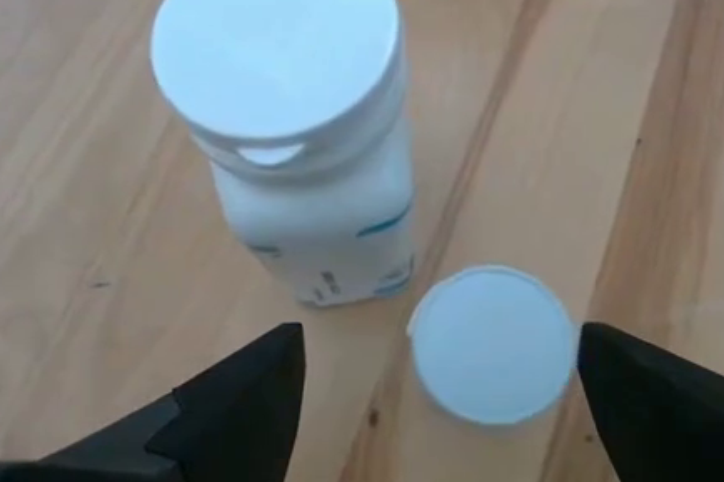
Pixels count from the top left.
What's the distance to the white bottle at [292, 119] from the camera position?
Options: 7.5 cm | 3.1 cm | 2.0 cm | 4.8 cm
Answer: 7.5 cm
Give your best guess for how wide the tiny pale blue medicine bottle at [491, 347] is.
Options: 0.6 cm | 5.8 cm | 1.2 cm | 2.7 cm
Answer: 2.7 cm
